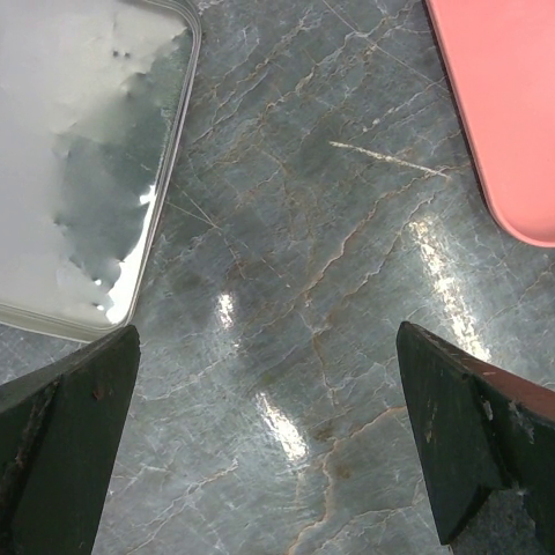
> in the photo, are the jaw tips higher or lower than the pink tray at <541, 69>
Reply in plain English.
In the photo, the jaw tips appear lower than the pink tray at <541, 69>.
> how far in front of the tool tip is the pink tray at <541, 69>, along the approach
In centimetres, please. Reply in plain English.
The pink tray at <541, 69> is 15.3 centimetres ahead.
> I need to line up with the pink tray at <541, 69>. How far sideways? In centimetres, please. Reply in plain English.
14.3 centimetres to the right, roughly.
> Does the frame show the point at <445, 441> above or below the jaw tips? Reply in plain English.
The point at <445, 441> appears below the jaw tips in the frame.
